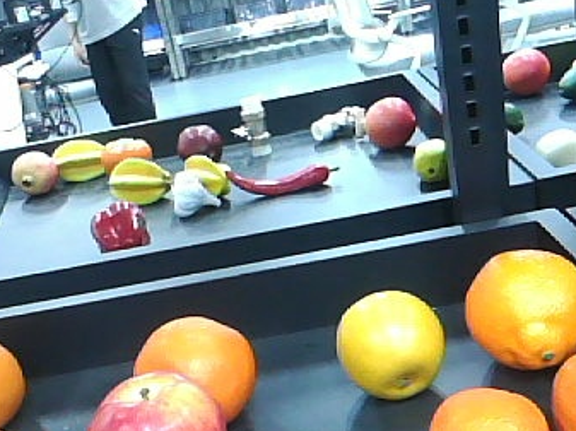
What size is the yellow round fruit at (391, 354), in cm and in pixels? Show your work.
True size ~ 8.4 cm
Edges: (391, 291), (391, 399)
Size in the image = 399 - 291 = 108 px
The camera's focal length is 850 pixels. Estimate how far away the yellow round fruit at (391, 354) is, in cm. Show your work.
Distance from the camera = focal length * true size / size in the image = 850 * 8.4 / 108 = 66.1 cm
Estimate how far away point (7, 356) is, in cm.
75.8
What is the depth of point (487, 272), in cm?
67.9
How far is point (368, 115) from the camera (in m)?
1.33
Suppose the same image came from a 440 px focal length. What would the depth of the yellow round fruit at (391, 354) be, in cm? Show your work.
Distance from the camera = focal length * true size / size in the image = 440 * 8.4 / 108 = 34.2 cm
